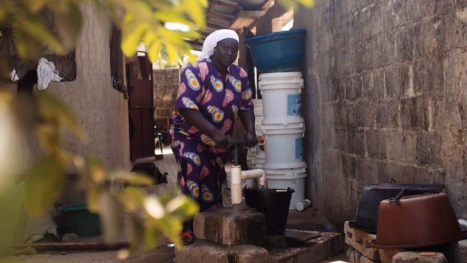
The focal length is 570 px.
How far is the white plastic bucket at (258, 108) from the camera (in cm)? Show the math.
Opposite edges: (257, 98), (259, 116)
Actual size ≈ 23.3 cm
Size in pixels = √((259 - 257)² + (116 - 98)²) = 18 px
Distance = focal length · actual size / size in pixels = 570 · 23.3 / 18 = 737.8 cm
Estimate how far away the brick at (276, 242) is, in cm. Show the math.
Opposite edges: (266, 241), (287, 241)
Actual size ≈ 15.8 cm
Size in pixels = 287 - 266 = 21 px
Distance = focal length · actual size / size in pixels = 570 · 15.8 / 21 = 428.9 cm
